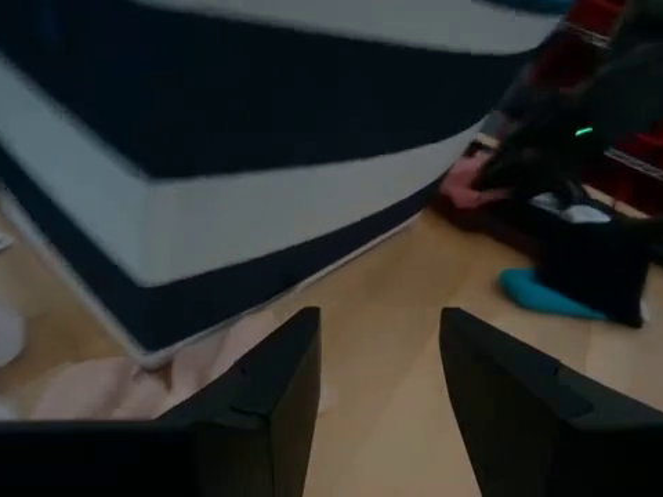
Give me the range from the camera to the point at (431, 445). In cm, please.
Looks like 29 centimeters.
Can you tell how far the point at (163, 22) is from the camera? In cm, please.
I'd say 13 centimeters.
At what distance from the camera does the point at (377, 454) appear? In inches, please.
It's 11 inches away.
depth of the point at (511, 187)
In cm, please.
Somewhere near 52 centimeters.
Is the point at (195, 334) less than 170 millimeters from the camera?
No.
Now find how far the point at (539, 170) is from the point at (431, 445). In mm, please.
It comes to 331 millimeters.
